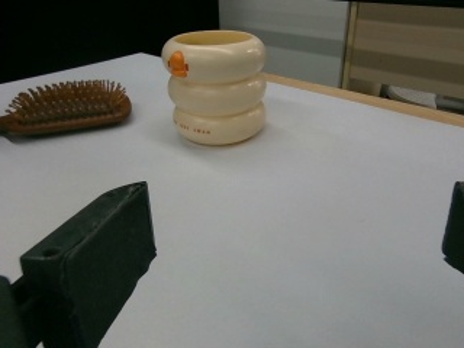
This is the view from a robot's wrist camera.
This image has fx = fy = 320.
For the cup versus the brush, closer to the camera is the cup.
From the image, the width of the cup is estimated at 9.5 centimeters.
